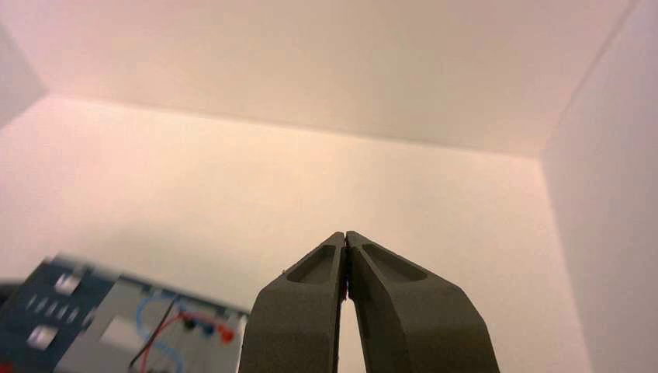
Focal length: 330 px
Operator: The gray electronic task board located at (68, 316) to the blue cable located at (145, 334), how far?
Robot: 96 millimetres
